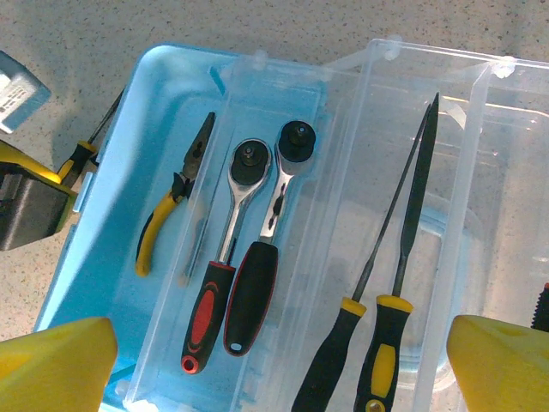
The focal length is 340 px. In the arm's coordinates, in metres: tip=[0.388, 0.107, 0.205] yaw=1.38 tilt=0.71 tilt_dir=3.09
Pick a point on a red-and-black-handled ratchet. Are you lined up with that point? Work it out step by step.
Red-and-black-handled ratchet: pixel (249, 167)
Spot straight below the gripper: (308, 307)
Offset right in the image: about -0.031 m
Offset up in the image: about 0.090 m
Image right, in the arm's axes = (cos(yaw), sin(yaw)) = (cos(1.38), sin(1.38)) = (0.190, 0.982)
Image up, in the arm's axes = (-sin(yaw), cos(yaw)) = (-0.982, 0.190)
Move = offset right * image right + offset up * image up = -0.031 * (0.190, 0.982) + 0.090 * (-0.982, 0.190) = (-0.094, -0.013) m
New position = tip + move = (0.388, 0.107) + (-0.094, -0.013) = (0.294, 0.094) m
Distance to move = sqrt((-0.094)^2 + (-0.013)^2) = 0.095 m
Lined up (within 0.02 m)? 0.095 >= 0.02, so no
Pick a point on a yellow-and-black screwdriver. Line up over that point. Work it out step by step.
Yellow-and-black screwdriver: pixel (380, 372)
Spot straight below the gripper: (308, 307)
Offset right in the image: about 0.037 m
Offset up in the image: about -0.024 m
Image right, in the arm's axes = (cos(yaw), sin(yaw)) = (cos(1.38), sin(1.38)) = (0.190, 0.982)
Image up, in the arm's axes = (-sin(yaw), cos(yaw)) = (-0.982, 0.190)
Move = offset right * image right + offset up * image up = 0.037 * (0.190, 0.982) + (-0.024) * (-0.982, 0.190) = (0.031, 0.032) m
New position = tip + move = (0.388, 0.107) + (0.031, 0.032) = (0.419, 0.139) m
Distance to move = sqrt(0.031^2 + 0.032^2) = 0.045 m
Lined up already (within 0.02 m)? 0.045 >= 0.02, so no
